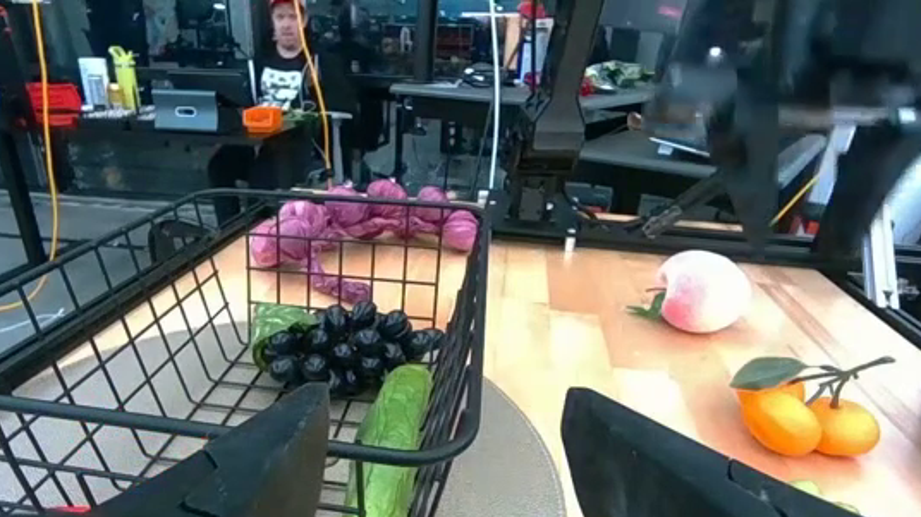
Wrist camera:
Work out how far left or right the cucumber seen at 396,414 is from the claw. (in cm)
=> left 1.2
Horizontal and vertical move so the jaws point at the basket seen at 90,438 in cm?
=> left 20.3; down 13.6
From the wrist camera's point of view, how high or low is the cucumber seen at 396,414 relative to the gripper's aim in cm?
=> down 11.4
